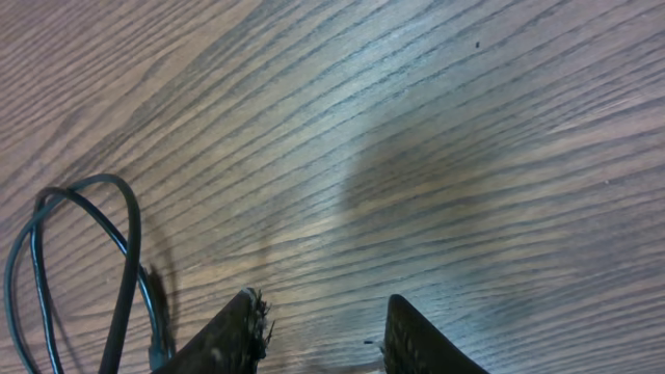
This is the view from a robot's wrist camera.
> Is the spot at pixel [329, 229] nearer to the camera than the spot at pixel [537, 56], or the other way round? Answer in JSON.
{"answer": "spot at pixel [537, 56]"}
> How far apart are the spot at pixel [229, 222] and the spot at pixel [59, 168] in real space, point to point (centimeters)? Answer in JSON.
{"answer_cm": 12.5}
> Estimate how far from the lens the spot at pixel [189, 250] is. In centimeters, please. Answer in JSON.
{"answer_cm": 20.7}
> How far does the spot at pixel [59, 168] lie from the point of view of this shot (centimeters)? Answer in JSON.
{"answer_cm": 22.0}
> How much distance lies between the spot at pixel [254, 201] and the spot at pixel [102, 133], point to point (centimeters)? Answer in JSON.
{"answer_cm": 10.8}
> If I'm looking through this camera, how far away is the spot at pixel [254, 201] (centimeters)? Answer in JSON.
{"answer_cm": 19.2}
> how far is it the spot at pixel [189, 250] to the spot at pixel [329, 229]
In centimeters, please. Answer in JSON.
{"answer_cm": 9.1}
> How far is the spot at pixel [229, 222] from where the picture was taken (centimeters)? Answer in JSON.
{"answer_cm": 19.8}
